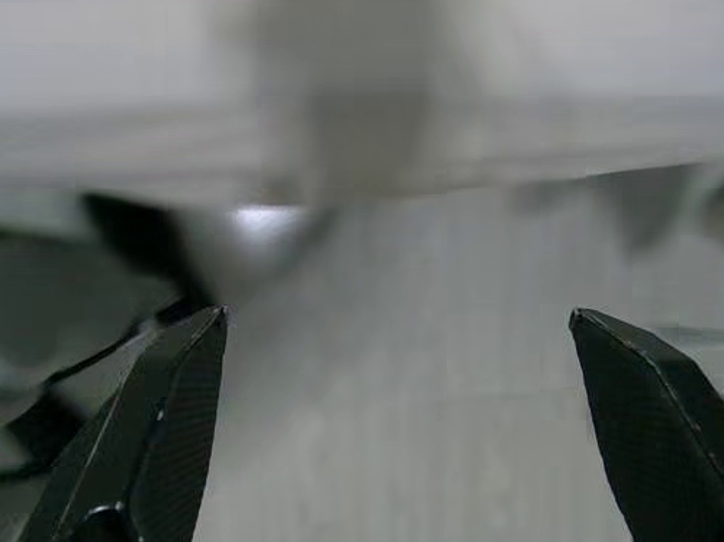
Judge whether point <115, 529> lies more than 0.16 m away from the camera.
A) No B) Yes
A
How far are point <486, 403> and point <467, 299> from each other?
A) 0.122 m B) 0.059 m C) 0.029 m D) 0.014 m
A
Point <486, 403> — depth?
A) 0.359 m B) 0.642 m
B
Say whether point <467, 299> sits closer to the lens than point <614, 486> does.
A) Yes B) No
B
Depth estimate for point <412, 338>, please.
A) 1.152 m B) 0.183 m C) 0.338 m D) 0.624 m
D
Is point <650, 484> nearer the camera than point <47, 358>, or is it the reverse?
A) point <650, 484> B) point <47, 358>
A
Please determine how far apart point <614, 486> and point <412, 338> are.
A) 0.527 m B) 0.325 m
A
